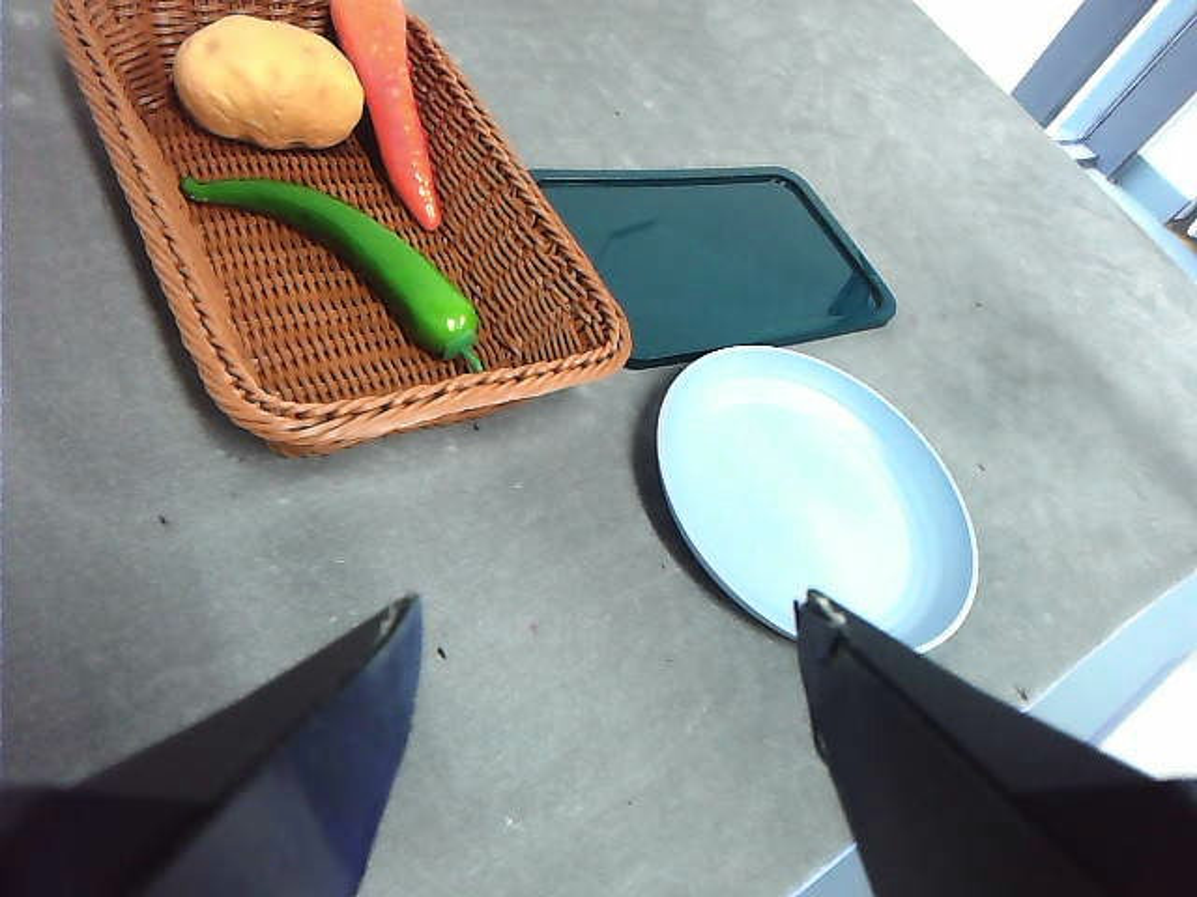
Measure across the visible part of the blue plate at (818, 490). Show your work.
True size ≈ 20.0 cm
Opposite edges: (680, 371), (947, 638)
Size in pixels = √((947 - 680)² + (638 - 371)²) = 378 px
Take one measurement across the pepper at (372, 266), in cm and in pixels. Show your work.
True size ≈ 14.3 cm
Opposite edges: (235, 179), (478, 334)
Size in pixels = √((478 - 235)² + (334 - 179)²) = 288 px
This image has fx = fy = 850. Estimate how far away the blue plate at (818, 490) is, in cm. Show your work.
Distance = focal length × true size / size in pixels = 850 × 20.0 / 378 = 45.0 cm
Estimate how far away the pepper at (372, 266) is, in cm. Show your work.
Distance = focal length × true size / size in pixels = 850 × 14.3 / 288 = 42.2 cm
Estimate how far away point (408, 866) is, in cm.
30.5
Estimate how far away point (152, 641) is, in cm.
31.4
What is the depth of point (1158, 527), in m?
0.612
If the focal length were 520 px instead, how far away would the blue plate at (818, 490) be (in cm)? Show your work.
Distance = focal length × true size / size in pixels = 520 × 20.0 / 378 = 27.5 cm
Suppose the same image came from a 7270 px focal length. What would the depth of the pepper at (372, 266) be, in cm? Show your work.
Distance = focal length × true size / size in pixels = 7270 × 14.3 / 288 = 361.0 cm
